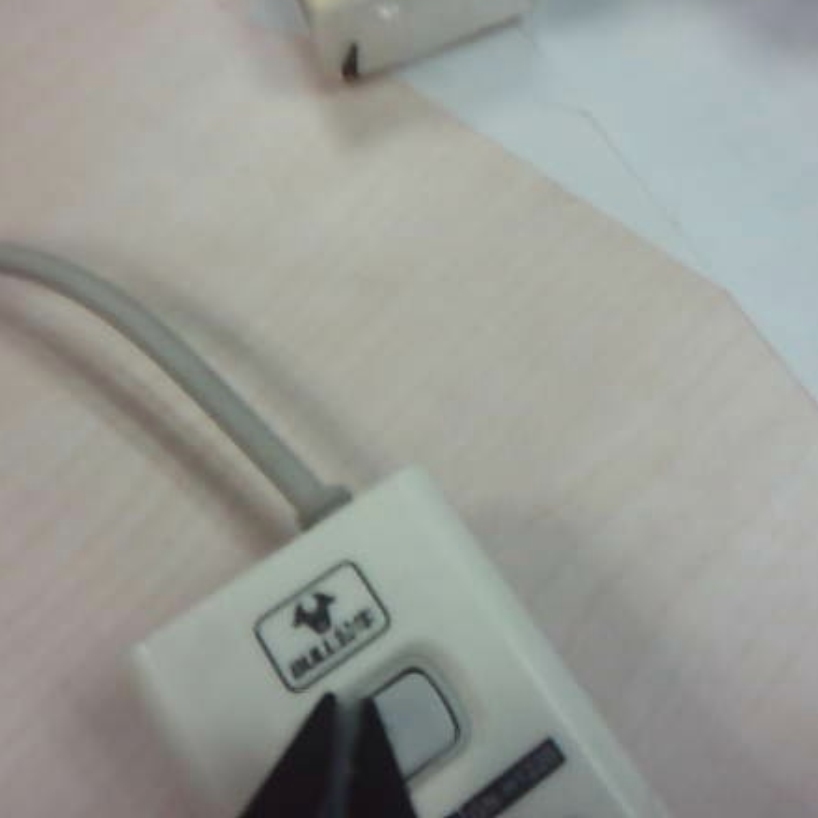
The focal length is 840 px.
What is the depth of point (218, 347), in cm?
18.5
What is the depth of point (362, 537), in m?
0.135
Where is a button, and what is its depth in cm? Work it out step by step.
Pixel: (416, 714)
Edge pixels: (392, 681), (435, 757)
Span in pixels = √((435 − 392)² + (757 − 681)²) = 87 px
True span ≈ 1.2 cm
Depth = focal length × true span / span in pixels = 840 × 1.2 / 87 = 11.6 cm
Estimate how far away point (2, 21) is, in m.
0.222
